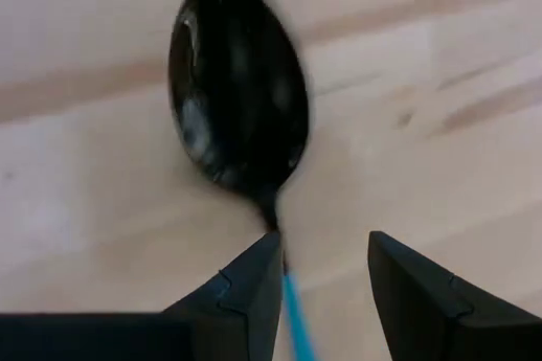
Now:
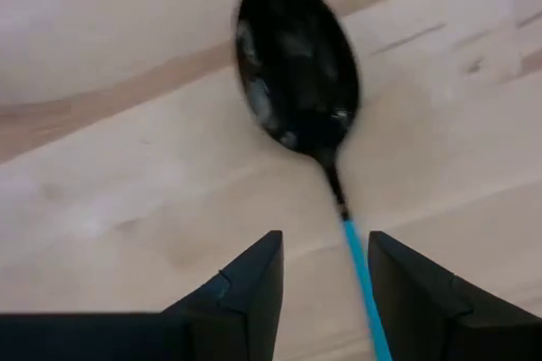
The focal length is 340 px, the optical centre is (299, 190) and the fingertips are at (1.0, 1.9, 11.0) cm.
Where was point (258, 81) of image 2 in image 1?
[200, 99]
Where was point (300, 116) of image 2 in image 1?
[246, 145]
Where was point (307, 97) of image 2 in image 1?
[253, 125]
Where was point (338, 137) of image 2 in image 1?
[285, 174]
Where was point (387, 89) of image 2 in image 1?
[323, 135]
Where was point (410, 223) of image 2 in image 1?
[342, 277]
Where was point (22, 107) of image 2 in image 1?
out of view
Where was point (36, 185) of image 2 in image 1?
out of view
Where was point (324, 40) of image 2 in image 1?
[278, 61]
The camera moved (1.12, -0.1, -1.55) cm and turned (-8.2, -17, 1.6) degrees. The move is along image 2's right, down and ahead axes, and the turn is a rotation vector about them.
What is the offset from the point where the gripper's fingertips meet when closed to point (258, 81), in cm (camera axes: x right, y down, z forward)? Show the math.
Same point in image 1: (200, 99)
Lens distortion: small
Corrected for the turn = (200, 99) rotated by (8.2, 17, -1.6) degrees = (298, 51)
Parallax in x = 298 − 258 = 40 px
Pixels from centre = 298 − 299 = -1 px
Depth = (focal length × move right − pixels from centre × move ahead) ÷ parallax = (340 × 1.12 − (-1) × (-1.55)) ÷ 40 = (380.8 − 1.55) ÷ 40 = 379.25 ÷ 40 = 9.5 cm
Right of the camera = (x − centre x) × depth ÷ focal length = (258 − 299) × 9.5 ÷ 340 = -1.1 cm
Down from the camera = (y − centre y) × depth ÷ focal length = (81 − 190) × 9.5 ÷ 340 = -3.0 cm
Offset = (right, down, depth) − fingertips = (-1.1, -3.0, 9.5) − (1.0, 1.9, 11.0) = (-2.1, -4.9, -1.5) cm
Between the fingers? no
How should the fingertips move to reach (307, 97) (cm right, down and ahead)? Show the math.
Same point in image 1: (253, 125)
Lens distortion: small
Corrected for the turn = (253, 125) rotated by (8.2, 17, -1.6) degrees = (352, 72)
Parallax in x = 352 − 307 = 45 px
Pixels from centre = 352 − 299 = 53 px
Depth = (focal length × move right − pixels from centre × move ahead) ÷ parallax = (340 × 1.12 − 53 × (-1.55)) ÷ 45 = (380.8 − (-82.15)) ÷ 45 = 462.95 ÷ 45 = 10.3 cm
Right of the camera = (x − centre x) × depth ÷ focal length = (307 − 299) × 10.3 ÷ 340 = 0.2 cm
Down from the camera = (y − centre y) × depth ÷ focal length = (97 − 190) × 10.3 ÷ 340 = -2.8 cm
Offset = (right, down, depth) − fingertips = (0.2, -2.8, 10.3) − (1.0, 1.9, 11.0) = (-0.8, -4.7, -0.7) cm
Between the fingers? no
